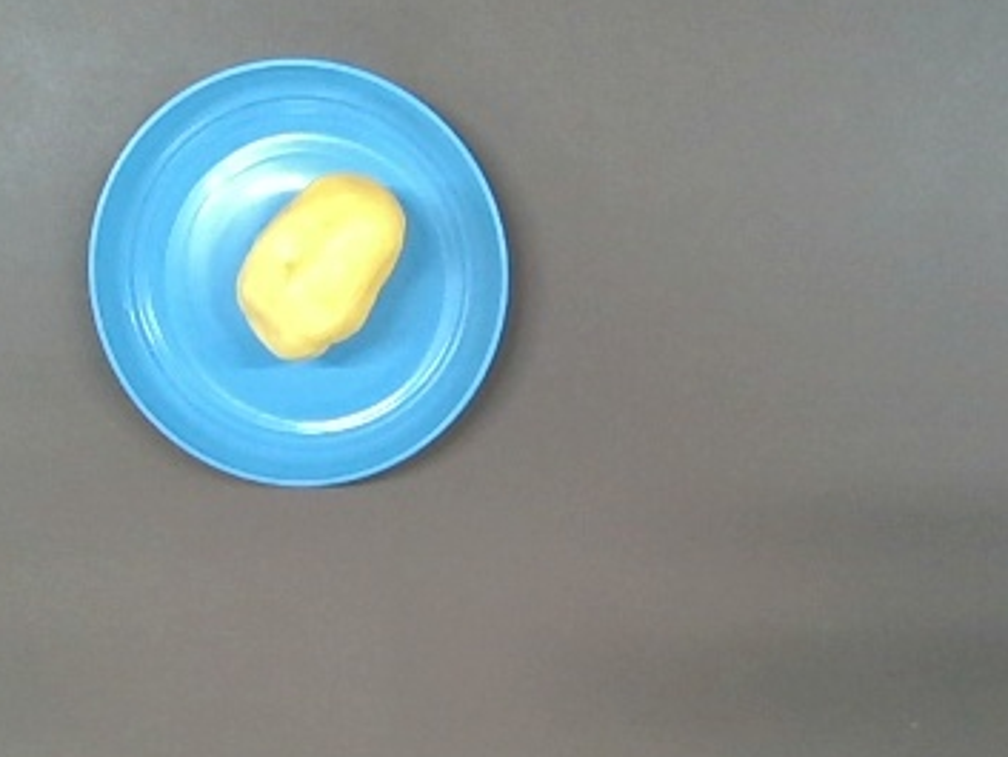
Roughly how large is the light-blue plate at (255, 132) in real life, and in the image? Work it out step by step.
Real span ~ 20.0 cm
Opposite edges: (298, 61), (298, 484)
Span in pixels = 484 - 61 = 423 px
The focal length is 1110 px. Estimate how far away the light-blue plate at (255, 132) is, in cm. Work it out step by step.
Distance from the camera = focal length * real span / span in pixels = 1110 * 20.0 / 423 = 52.5 cm
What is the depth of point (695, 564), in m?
0.565
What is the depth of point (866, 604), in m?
0.565
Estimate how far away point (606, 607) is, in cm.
57.2
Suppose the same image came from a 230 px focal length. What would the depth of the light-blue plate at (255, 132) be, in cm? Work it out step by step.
Distance from the camera = focal length * real span / span in pixels = 230 * 20.0 / 423 = 10.9 cm
